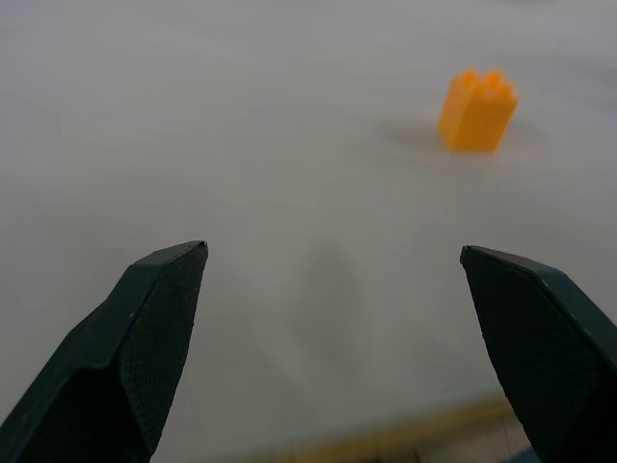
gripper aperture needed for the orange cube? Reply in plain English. The width across the orange cube works out to 0.042 meters.
